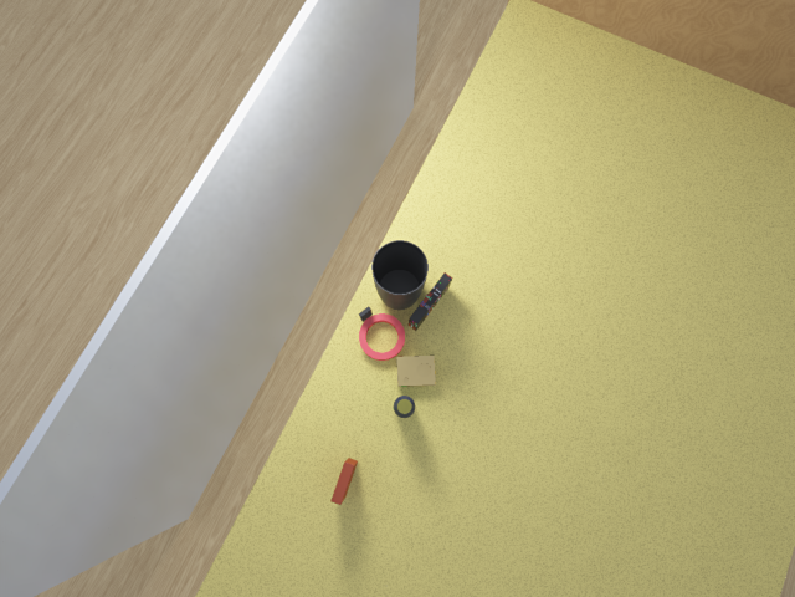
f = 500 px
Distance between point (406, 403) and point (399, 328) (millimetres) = 201
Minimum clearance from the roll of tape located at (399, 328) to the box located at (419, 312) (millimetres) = 14
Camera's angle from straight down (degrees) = 13
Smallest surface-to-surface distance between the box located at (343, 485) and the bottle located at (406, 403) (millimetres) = 133
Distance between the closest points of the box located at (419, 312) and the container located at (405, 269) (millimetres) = 13
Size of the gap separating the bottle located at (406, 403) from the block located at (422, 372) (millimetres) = 23
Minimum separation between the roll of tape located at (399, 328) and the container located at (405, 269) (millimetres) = 18
